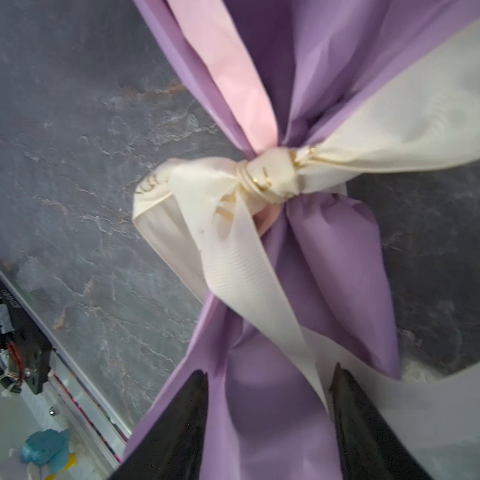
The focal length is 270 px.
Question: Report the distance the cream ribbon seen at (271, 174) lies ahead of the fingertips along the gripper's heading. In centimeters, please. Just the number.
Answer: 1.2

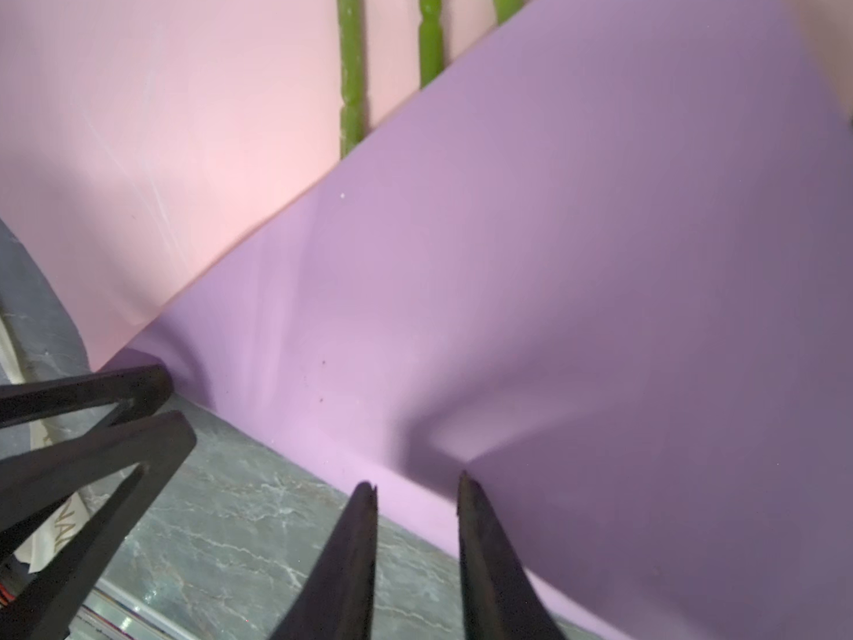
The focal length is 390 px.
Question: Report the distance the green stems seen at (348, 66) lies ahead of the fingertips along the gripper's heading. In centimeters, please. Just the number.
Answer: 3.6

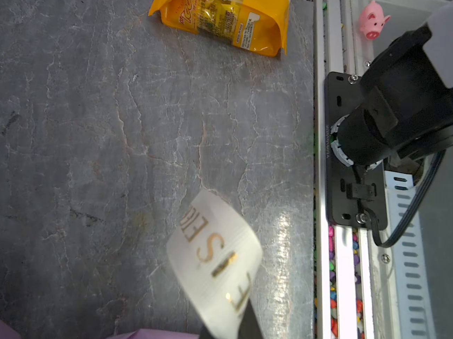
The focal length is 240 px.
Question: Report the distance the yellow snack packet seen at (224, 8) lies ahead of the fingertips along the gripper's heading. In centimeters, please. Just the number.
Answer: 26.8

